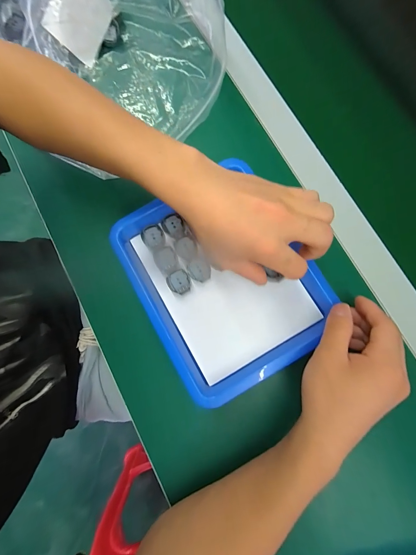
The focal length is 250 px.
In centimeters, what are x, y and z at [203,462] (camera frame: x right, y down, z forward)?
(-0.5, 18.4, 25.6)

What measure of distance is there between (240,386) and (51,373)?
22.7cm

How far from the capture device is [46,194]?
1.015 ft

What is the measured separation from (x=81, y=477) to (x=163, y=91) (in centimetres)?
120.5

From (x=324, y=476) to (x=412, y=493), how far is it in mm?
166

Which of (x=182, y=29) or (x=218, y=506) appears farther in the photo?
(x=182, y=29)

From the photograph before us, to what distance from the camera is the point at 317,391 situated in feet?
0.690

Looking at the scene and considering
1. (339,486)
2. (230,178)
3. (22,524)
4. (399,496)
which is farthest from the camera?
(22,524)

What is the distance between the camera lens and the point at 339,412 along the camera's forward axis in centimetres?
19.4

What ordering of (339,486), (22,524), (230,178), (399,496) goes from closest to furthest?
(230,178), (399,496), (339,486), (22,524)

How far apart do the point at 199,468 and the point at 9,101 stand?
0.366 metres

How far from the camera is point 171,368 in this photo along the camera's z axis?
1.051 feet

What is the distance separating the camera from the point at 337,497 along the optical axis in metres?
0.297

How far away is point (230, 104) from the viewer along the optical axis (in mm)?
313

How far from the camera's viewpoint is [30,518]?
2.824ft

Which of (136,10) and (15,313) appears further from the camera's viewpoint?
(136,10)

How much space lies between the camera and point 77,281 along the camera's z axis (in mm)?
333

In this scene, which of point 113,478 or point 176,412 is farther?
point 113,478

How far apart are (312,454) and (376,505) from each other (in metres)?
0.169

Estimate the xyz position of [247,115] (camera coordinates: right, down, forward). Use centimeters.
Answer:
(5.1, -20.9, 31.6)

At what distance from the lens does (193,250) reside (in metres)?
0.281

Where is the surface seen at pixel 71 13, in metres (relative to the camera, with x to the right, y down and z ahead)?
(-0.156, -0.303, 0.276)

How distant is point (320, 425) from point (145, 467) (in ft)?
2.685
